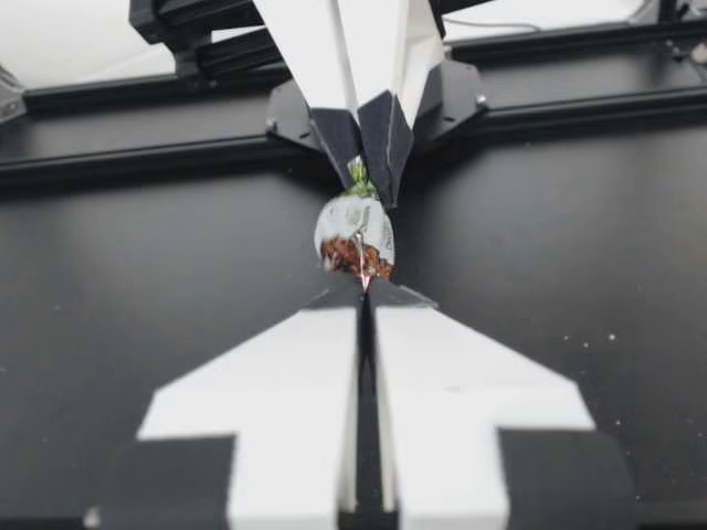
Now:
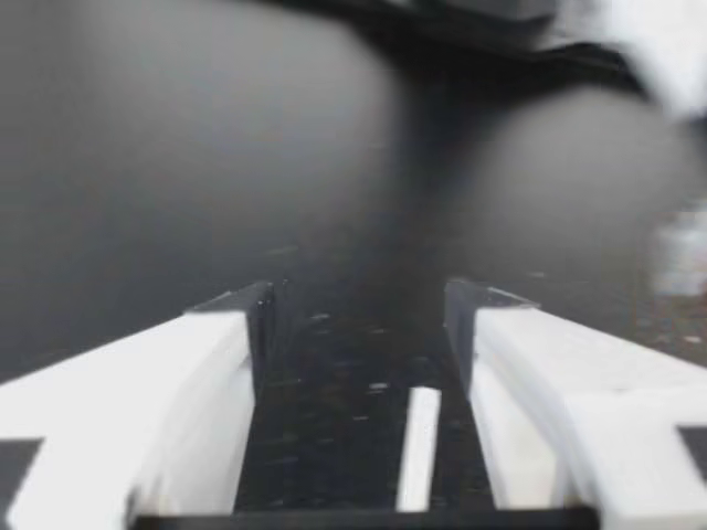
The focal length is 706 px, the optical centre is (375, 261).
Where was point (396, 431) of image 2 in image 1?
[376, 498]
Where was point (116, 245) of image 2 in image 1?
[122, 425]
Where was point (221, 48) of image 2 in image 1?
[171, 234]
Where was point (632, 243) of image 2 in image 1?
[545, 274]
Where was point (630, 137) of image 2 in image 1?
[526, 185]
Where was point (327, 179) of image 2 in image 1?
[279, 312]
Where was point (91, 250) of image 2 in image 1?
[103, 436]
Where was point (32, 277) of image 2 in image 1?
[62, 474]
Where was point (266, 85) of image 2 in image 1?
[214, 252]
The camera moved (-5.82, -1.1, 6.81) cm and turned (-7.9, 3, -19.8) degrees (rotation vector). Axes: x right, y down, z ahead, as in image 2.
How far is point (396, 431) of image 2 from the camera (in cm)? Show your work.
Same point in image 1: (376, 498)
Lens distortion: small
Corrected for the turn = (376, 498) rotated by (7.9, -3, 19.8) degrees = (279, 377)
Parallax in x = 279 - 396 = -117 px
Pixels from centre = 279 - 375 = -96 px
Depth = (focal length * move right - pixels from centre * move ahead) / parallax = (706 * (-5.82) - (-96) * 6.81) / (-117) = (-4108.92 - (-653.76)) / (-117) = -3455.16 / (-117) = 29.5 cm
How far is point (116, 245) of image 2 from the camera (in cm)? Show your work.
Same point in image 1: (122, 425)
Lens distortion: small
Corrected for the turn = (122, 425) rotated by (7.9, -3, 19.8) degrees = (59, 228)
Parallax in x = 59 - 116 = -57 px
Pixels from centre = 59 - 375 = -316 px
Depth = (focal length * move right - pixels from centre * move ahead) / parallax = (706 * (-5.82) - (-316) * 6.81) / (-57) = (-4108.92 - (-2151.96)) / (-57) = -1956.96 / (-57) = 34.3 cm
